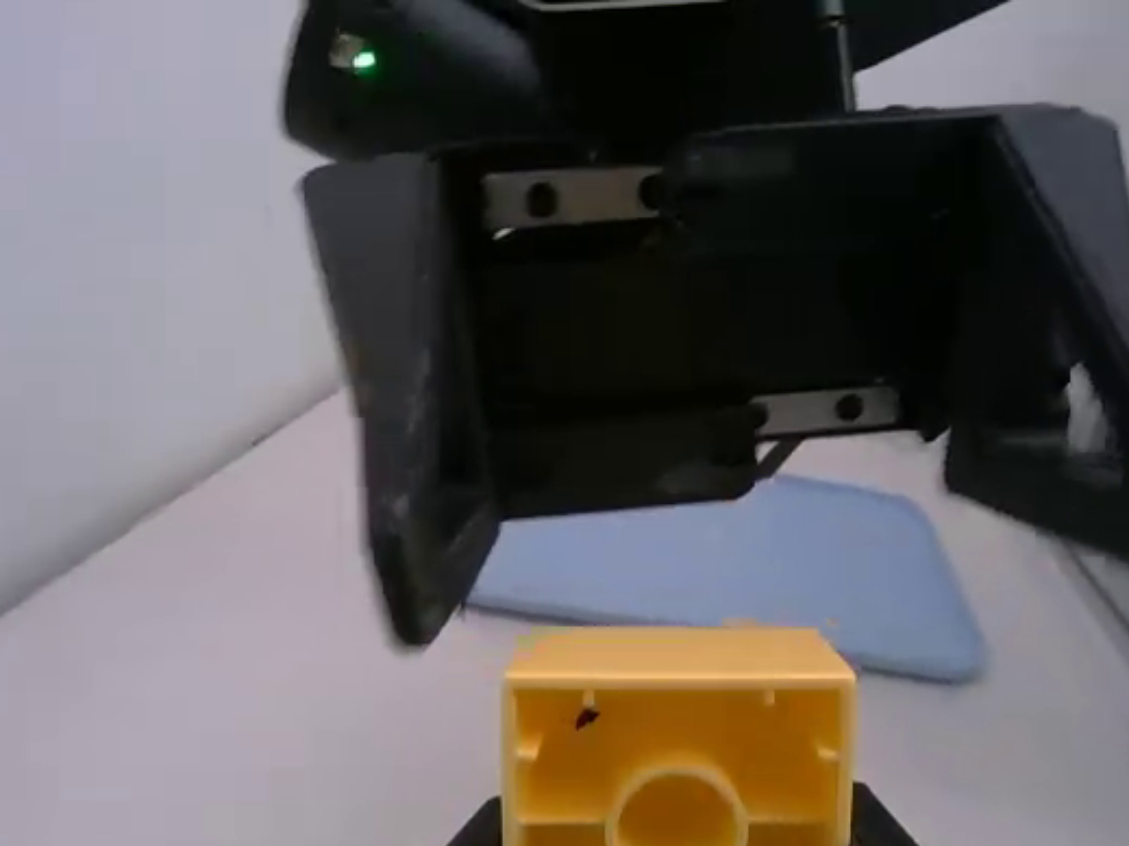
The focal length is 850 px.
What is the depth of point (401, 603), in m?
0.09
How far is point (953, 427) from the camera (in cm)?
15.8
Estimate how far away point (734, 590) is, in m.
0.57
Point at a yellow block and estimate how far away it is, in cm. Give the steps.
Position in the image: (679, 755)
Edges: (505, 836), (847, 836)
Apparent span = 847 − 505 = 342 px
Actual span ≈ 3.2 cm
Distance = focal length × actual span / apparent span = 850 × 3.2 / 342 = 8.0 cm
